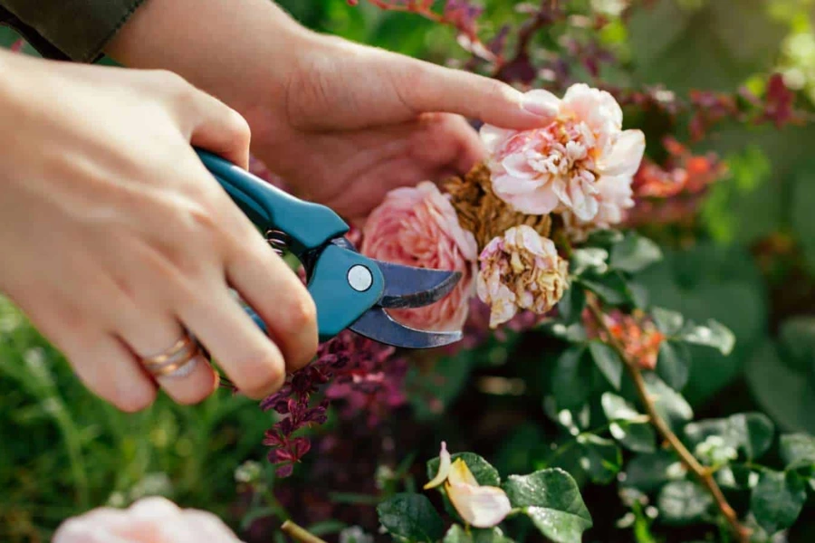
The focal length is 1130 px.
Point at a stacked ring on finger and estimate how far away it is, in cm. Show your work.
Location: (175, 358)
Edges: (148, 371), (200, 347)
Apparent size = sqrt((200 - 148)^2 + (371 - 347)^2) = 57 px
Real size: about 2.0 cm
Distance = focal length * real size / apparent size = 1130 * 2.0 / 57 = 39.6 cm
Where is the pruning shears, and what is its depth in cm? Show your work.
Location: (337, 264)
Edges: (196, 150), (445, 344)
Apparent size = sqrt((445 - 196)^2 + (344 - 150)^2) = 316 px
Real size: about 13.2 cm
Distance = focal length * real size / apparent size = 1130 * 13.2 / 316 = 47.2 cm
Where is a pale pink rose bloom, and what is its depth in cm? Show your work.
Location: (564, 156)
Edges: (493, 183), (638, 130)
Apparent size = sqrt((638 - 493)^2 + (183 - 130)^2) = 154 px
Real size: about 6.8 cm
Distance = focal length * real size / apparent size = 1130 * 6.8 / 154 = 49.9 cm
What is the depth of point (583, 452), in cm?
54.9
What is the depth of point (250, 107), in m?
0.595
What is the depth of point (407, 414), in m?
0.745
